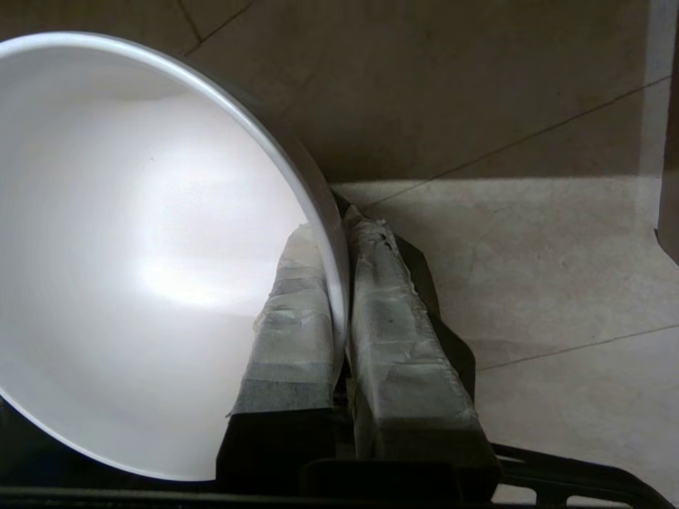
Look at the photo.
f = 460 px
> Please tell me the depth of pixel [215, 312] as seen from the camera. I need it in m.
It's about 0.16 meters away.
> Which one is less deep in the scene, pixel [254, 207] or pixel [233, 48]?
Pixel [254, 207], I think.
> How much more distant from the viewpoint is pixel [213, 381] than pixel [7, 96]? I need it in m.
0.05 meters farther.
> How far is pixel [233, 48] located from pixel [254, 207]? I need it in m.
Roughly 0.63 meters.
